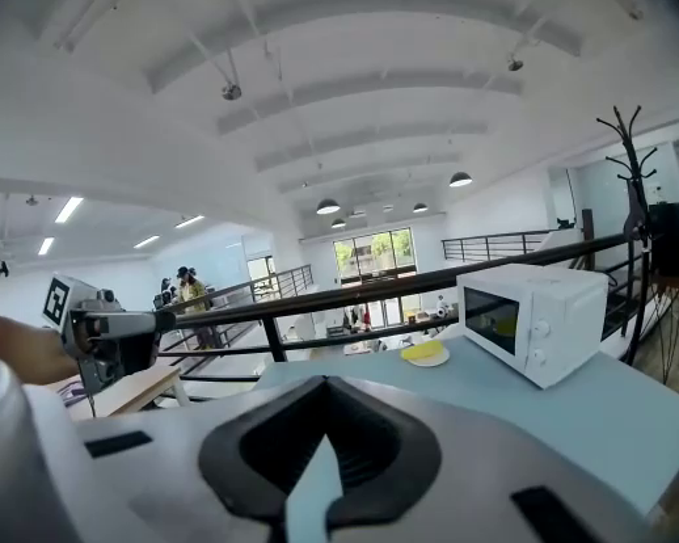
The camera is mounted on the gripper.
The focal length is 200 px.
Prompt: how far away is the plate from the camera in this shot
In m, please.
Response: It's about 0.59 meters away.

